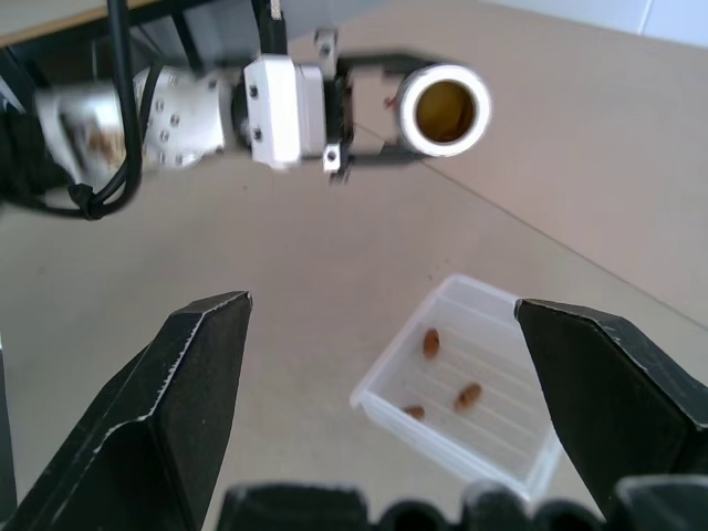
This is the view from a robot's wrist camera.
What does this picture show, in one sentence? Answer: It shows a robot gripper's view of a clear plastic container with small brown items on a beige surface, with another robot arm nearby.
Estimate, in the real 3D scene, the distance from the box located at [469, 387] to point [188, 70]. Use centimetres. Tell me briefly. Answer: Somewhere around 24.7 cm.
Is point [412, 105] or point [683, 285] the nearer one? Tell me briefly. Answer: Point [412, 105] is closest.
Along the viewing direction, how far away is the box located at [469, 387]? Use centimetres. Tell me briefly. Answer: Around 26.6 cm.
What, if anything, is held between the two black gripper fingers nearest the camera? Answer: Nothing is held between them.
I'm trying to tell which is farther from the camera, point [188, 70] or point [632, 290]. Tell me briefly. Answer: That would be point [632, 290].
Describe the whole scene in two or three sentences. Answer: Two black gripper fingers reach in from the bottom of the view, over a plain beige surface. Between and beyond them is a translucent plastic container with a few small brown oval items inside. At the top left, a silver and black robot arm extends across, with a white ring with an amber-brown inside at its end.
